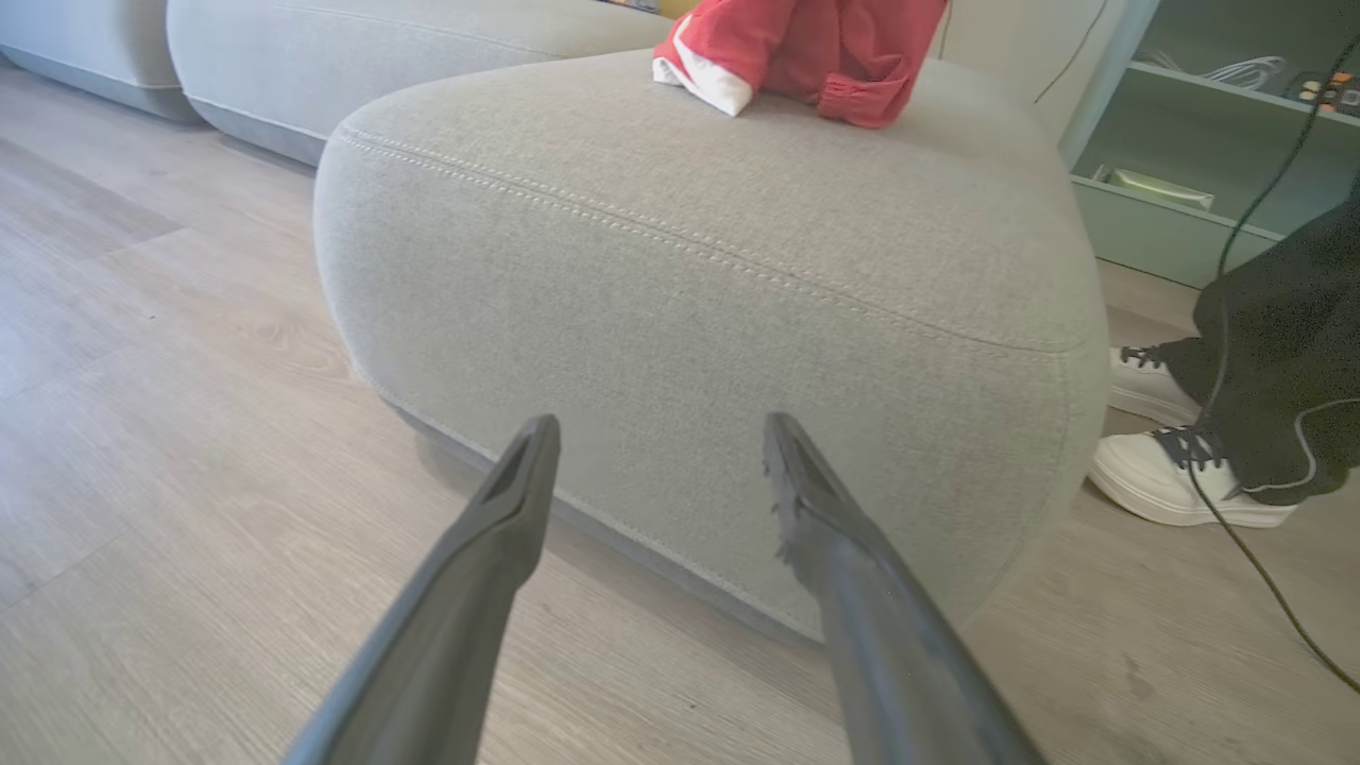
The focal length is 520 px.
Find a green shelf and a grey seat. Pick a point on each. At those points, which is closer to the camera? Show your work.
Green shelf: pixel (1155, 233), depth ≈ 126.4 cm
Grey seat: pixel (745, 276), depth ≈ 25.5 cm
Depths: 25.5 < 126.4
Answer: grey seat
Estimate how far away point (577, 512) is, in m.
0.421
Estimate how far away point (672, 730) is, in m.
0.386
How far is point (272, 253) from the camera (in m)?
0.852
